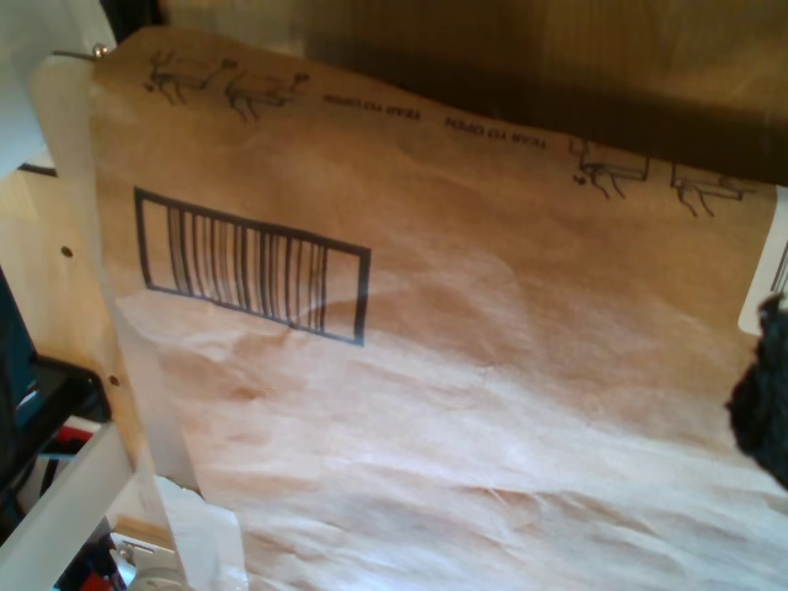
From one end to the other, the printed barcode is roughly 2.9 inches.
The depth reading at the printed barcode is 8.6 inches.
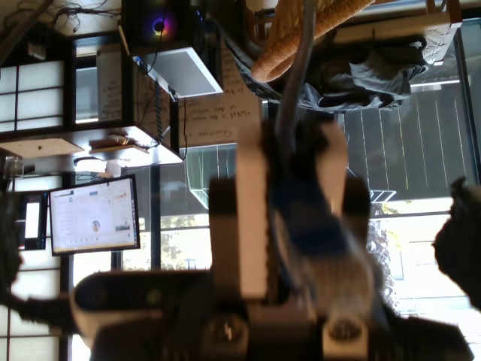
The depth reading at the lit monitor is 75.9 inches.
